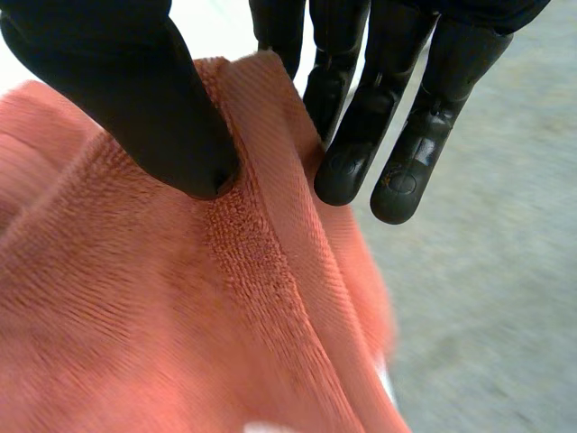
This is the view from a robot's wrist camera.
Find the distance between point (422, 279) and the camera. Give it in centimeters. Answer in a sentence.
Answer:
Measured from the camera, point (422, 279) is 61.3cm away.
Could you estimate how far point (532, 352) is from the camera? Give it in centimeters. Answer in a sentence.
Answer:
Along the camera's viewing axis, point (532, 352) is 49.5cm out.
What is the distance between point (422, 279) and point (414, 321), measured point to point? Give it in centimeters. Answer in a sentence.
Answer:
Point (414, 321) lies at a distance from point (422, 279) of about 7.3cm.
